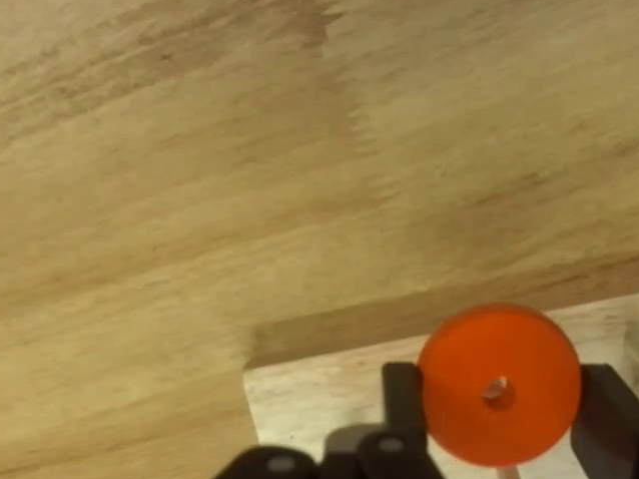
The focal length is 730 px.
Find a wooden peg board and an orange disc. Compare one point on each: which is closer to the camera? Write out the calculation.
Wooden peg board: pixel (313, 395), depth ≈ 20.9 cm
Orange disc: pixel (496, 360), depth ≈ 16.3 cm
Compare the depths: 16.3 < 20.9
Closer to the camera: orange disc
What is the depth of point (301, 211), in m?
0.205
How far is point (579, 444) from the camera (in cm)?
16.5
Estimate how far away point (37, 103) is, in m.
0.202
